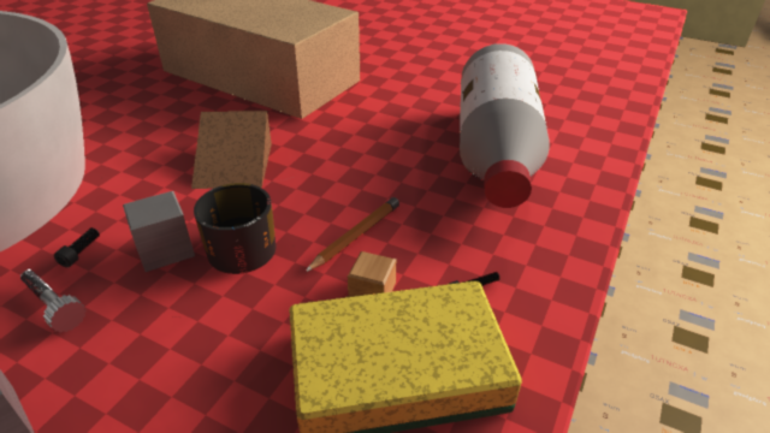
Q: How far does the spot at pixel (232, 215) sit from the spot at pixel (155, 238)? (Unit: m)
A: 0.052 meters
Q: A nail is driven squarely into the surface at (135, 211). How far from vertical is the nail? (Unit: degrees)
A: 0°
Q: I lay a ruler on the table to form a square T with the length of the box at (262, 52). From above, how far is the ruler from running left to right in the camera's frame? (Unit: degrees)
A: 58°
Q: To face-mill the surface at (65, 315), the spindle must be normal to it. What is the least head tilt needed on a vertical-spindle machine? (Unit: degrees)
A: 90°
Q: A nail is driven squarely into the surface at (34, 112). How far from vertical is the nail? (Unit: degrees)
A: 84°
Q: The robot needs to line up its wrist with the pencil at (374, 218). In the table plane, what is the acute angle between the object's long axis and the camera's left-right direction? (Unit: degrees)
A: 51°
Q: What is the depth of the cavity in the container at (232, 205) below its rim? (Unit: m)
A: 0.031 meters
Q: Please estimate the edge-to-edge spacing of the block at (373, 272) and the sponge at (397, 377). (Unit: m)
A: 0.008 meters
